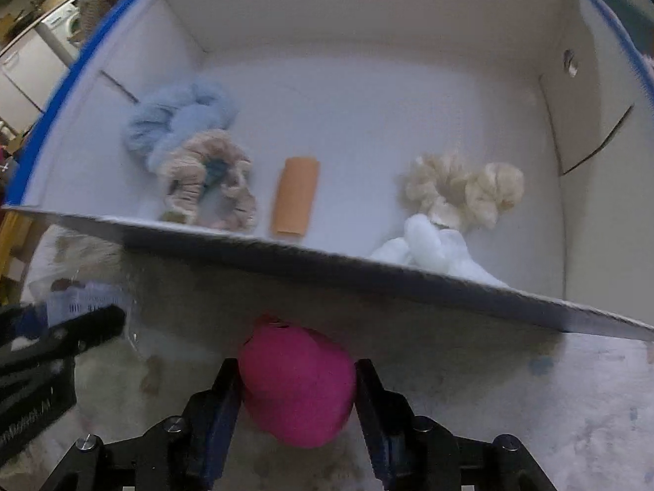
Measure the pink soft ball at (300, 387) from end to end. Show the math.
Actual span ≈ 4.3 cm
Opposite edges: (239, 369), (352, 402)
Apparent span = √((352 − 239)² + (402 − 369)²) = 118 px
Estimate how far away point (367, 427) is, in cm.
9.3
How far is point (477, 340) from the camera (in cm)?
16.0
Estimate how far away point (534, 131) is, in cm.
16.4
